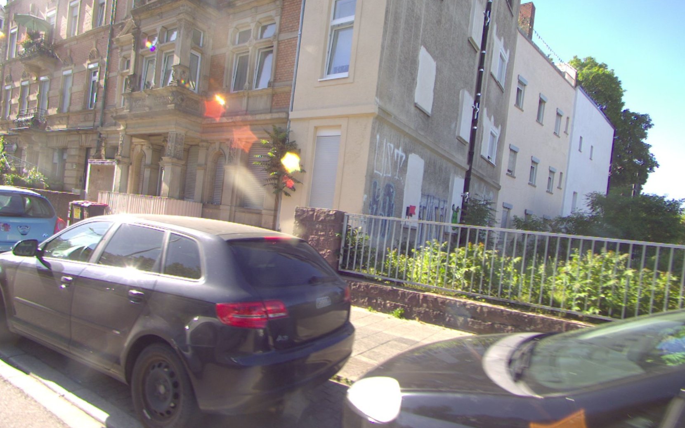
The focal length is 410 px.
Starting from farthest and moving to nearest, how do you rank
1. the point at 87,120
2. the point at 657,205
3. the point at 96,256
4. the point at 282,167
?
the point at 657,205 → the point at 87,120 → the point at 282,167 → the point at 96,256

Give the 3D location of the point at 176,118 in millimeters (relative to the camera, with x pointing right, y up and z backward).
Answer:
(-5474, 3038, -13578)

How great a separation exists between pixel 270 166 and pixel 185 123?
4242mm

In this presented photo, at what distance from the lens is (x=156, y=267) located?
9.81 feet

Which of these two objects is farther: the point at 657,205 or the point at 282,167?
the point at 657,205

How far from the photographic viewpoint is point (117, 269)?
3.23m

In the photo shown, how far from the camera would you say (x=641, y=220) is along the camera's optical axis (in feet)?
73.2

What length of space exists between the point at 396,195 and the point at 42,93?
73.9 feet

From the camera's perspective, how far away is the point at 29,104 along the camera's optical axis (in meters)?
24.0

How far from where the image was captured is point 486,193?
1990 cm

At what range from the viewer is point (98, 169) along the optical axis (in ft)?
60.8

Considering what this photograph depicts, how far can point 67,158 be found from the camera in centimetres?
2051

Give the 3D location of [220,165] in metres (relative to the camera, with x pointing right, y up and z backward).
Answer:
(-4.37, 1.63, -14.57)

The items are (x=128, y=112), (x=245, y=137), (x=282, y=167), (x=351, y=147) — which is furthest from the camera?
(x=128, y=112)

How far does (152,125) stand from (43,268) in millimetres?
12146

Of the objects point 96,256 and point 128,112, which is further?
point 128,112

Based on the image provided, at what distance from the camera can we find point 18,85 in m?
24.9

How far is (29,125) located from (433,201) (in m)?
21.6

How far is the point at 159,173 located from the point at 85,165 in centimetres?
629

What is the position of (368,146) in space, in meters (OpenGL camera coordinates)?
(0.68, 1.65, -10.62)

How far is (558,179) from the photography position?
27790mm

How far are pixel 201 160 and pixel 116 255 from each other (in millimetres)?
11942

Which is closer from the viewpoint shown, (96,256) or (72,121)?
(96,256)
